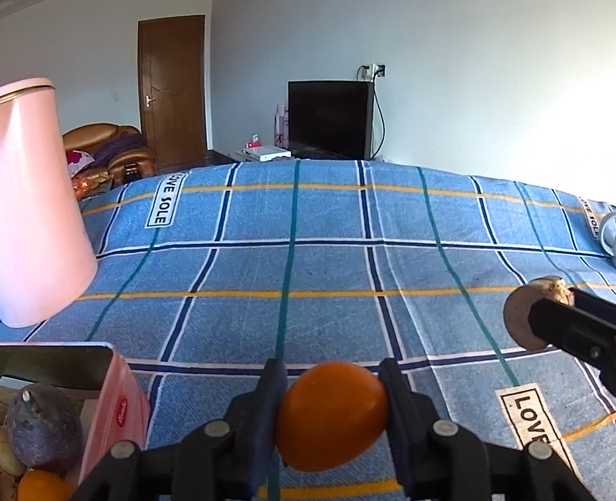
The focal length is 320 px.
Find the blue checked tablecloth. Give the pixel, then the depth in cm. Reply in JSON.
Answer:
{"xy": [319, 263], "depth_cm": 29.7}

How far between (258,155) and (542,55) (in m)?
1.75

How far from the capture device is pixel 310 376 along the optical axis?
9.5cm

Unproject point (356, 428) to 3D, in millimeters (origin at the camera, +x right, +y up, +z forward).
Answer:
(14, -52, 84)

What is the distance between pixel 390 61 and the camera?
1432mm

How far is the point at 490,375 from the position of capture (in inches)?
6.89

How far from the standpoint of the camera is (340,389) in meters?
0.09

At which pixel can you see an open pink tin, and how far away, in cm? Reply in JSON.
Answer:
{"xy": [117, 411], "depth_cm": 12.0}

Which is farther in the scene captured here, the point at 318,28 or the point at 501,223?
the point at 318,28

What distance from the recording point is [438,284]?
0.880 ft

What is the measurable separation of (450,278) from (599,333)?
0.20 meters

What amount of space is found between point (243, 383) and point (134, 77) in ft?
14.07

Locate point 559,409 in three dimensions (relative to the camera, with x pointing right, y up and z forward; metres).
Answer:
(0.163, -0.099, 0.142)

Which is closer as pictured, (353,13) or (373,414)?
(373,414)

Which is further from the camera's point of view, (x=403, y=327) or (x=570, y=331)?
(x=403, y=327)

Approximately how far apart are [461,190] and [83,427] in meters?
0.44

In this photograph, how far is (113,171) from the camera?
8.385 feet

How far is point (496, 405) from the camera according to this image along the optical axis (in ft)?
0.50

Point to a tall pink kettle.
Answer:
[20,206]

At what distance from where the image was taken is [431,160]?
1.42 meters
